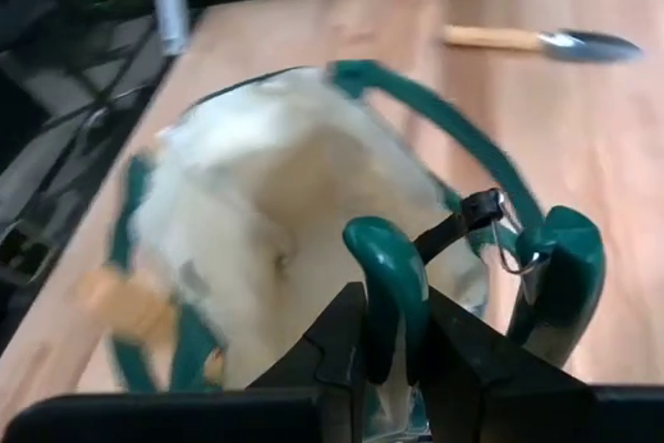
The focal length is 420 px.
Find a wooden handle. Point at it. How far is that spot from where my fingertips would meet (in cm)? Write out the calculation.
Where the fingertips would meet: at (395, 299), depth ≈ 10.9 cm
Wooden handle: at (498, 37), depth ≈ 39.6 cm
Ahead = object depth − fingertip depth = 39.6 − 10.9 = 28.7 cm
Right of the fingertips ≈ 12.7 cm
Down from the fingertips ≈ -20.2 cm
Total distance = √(ahead² + right² + down²) = √(28.7² + 12.7² + (-20.2)²) = 37.3 cm
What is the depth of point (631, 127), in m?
0.322
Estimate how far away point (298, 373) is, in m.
0.062
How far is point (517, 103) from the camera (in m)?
0.363
